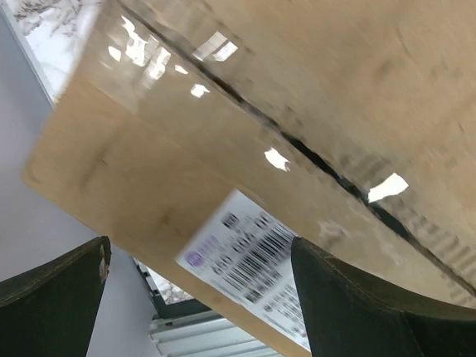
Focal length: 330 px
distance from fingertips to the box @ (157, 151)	4.5 cm.
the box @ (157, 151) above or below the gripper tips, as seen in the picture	Above.
